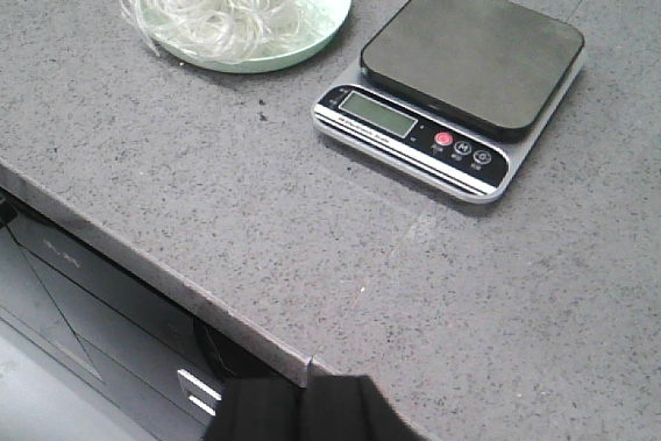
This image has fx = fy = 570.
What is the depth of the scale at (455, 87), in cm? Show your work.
True size ≈ 14.2 cm
Edges: (370, 40), (544, 127)
Size in pixels = √((544 − 370)² + (127 − 40)²) = 195 px
Depth = focal length × true size / size in pixels = 570 × 14.2 / 195 = 41.5 cm
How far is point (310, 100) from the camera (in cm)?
45.1
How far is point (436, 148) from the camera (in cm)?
39.6
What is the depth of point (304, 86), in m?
0.460
